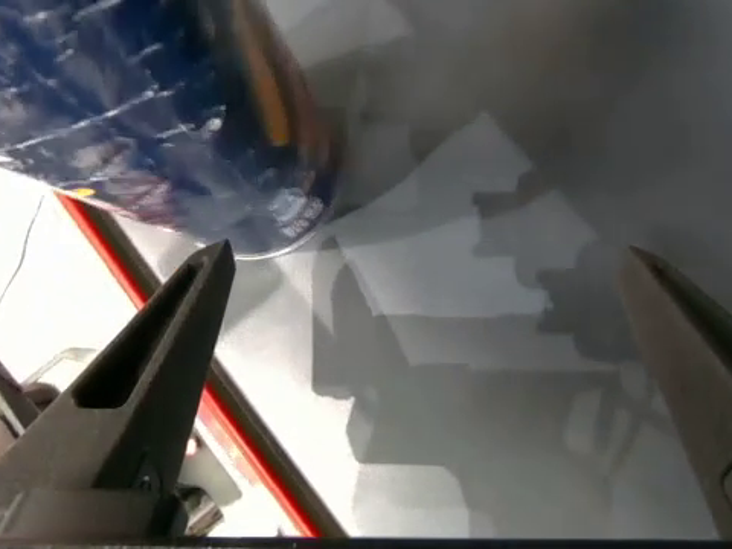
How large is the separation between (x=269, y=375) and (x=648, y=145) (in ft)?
0.586

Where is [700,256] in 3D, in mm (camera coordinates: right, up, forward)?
(133, 7, 189)

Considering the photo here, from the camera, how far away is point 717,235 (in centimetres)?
19.0

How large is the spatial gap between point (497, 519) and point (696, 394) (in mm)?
114

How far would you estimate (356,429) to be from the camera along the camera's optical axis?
0.617 ft

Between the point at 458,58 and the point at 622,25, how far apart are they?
0.072m

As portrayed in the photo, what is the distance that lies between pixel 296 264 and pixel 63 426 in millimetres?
129

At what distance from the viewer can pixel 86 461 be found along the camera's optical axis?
0.225ft

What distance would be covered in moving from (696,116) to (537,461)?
0.154 metres

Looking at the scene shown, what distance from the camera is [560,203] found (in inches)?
7.72

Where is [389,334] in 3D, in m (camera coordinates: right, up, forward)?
(0.009, -0.023, 0.192)

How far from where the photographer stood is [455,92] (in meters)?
0.206

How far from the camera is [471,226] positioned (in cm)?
19.7

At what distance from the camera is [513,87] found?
8.05 inches

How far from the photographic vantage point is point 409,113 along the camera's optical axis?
206 millimetres

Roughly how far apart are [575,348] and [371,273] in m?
0.084

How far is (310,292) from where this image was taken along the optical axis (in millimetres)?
197

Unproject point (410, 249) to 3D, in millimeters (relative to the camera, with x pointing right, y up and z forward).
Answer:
(18, 10, 197)
